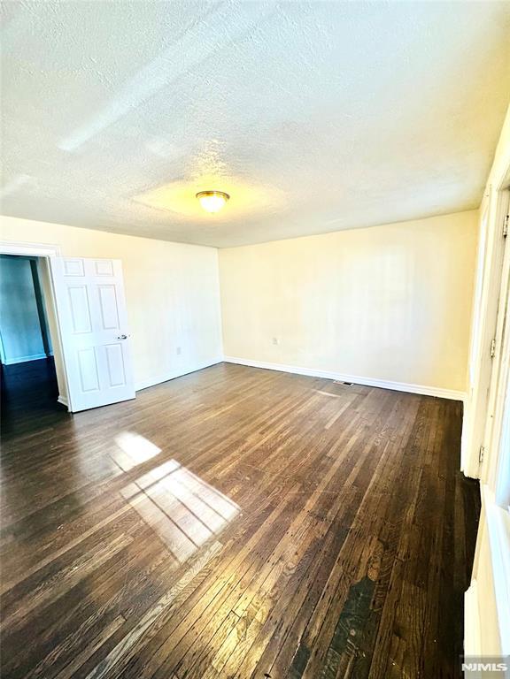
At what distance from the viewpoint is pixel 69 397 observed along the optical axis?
365 centimetres

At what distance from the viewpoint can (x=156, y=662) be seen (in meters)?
1.17

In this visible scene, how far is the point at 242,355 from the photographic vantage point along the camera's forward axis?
598 cm

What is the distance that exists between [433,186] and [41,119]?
9.85 feet

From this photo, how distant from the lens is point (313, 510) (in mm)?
1979

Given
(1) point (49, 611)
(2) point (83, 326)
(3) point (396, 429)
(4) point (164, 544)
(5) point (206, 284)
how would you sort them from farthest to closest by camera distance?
(5) point (206, 284), (2) point (83, 326), (3) point (396, 429), (4) point (164, 544), (1) point (49, 611)

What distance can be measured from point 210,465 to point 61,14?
2.76 m

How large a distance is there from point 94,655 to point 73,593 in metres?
0.37

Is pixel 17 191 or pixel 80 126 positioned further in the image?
pixel 17 191

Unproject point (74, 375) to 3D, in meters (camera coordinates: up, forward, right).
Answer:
(-0.48, 3.67, -2.39)

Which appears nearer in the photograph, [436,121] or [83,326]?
[436,121]

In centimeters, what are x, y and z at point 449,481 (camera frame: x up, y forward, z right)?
(-113, 221, 155)

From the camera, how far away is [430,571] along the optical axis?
4.96ft

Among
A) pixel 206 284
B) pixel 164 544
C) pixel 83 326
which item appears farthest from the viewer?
pixel 206 284

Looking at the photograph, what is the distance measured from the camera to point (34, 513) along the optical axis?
2014 millimetres

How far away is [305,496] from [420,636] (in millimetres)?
957

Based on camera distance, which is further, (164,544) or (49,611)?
(164,544)

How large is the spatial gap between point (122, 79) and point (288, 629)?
2.57 m

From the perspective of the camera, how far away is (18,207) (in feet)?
9.20

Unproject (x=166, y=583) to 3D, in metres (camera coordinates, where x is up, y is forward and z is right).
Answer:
(-1.33, 1.51, -0.48)

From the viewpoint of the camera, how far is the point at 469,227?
11.2 feet

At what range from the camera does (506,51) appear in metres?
1.10

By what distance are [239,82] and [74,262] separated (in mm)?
3281
